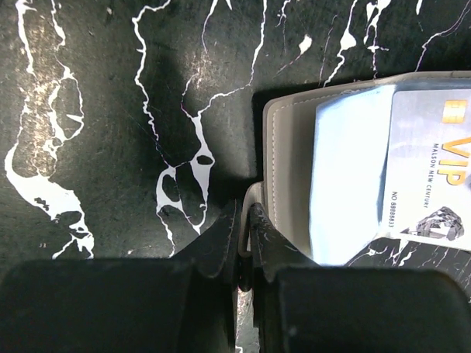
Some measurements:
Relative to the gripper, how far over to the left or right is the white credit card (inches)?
Just about 3.8 inches to the right.

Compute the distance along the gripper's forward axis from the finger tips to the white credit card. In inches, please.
Approximately 0.8 inches.

